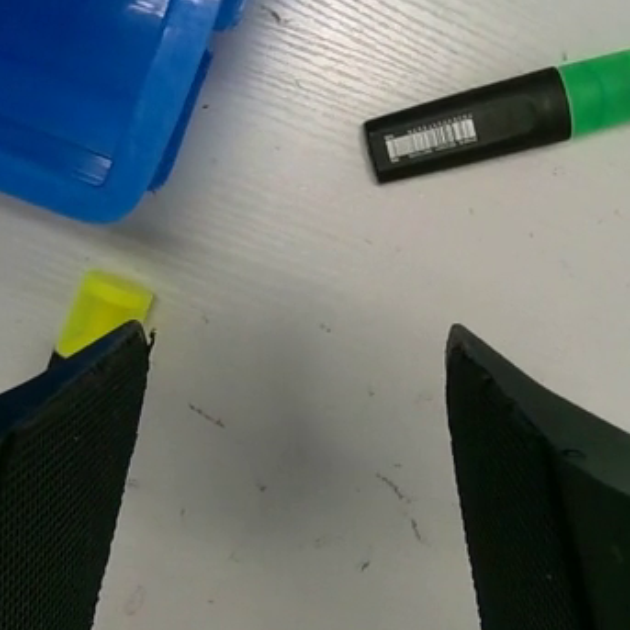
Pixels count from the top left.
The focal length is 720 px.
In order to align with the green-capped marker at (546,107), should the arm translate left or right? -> The green-capped marker at (546,107)? right.
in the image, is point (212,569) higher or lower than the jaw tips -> Point (212,569) is lower in the image.
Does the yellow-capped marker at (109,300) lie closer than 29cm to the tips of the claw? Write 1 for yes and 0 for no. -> 1
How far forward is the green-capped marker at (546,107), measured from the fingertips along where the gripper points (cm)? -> 12.4cm ahead.
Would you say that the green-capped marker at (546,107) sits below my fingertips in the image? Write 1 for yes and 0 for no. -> 0.
